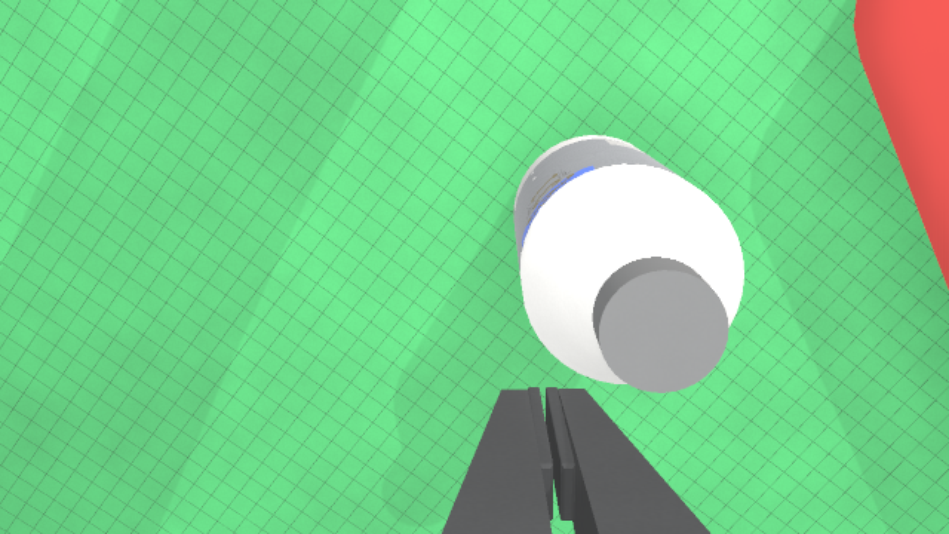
does the tool need to go right to center on pixel (828, 395) yes
left/right distance from the fingertips to the bottle
Reply in plain English. Lining my fingers up with the bottle takes a sideways move of 2.4 cm to the right.
find the forward offset of the bottle from the fingertips along the approach axis
Reply in plain English. The forward offset of the bottle from the gripper's fingertips along the approach axis is 5.8 cm.
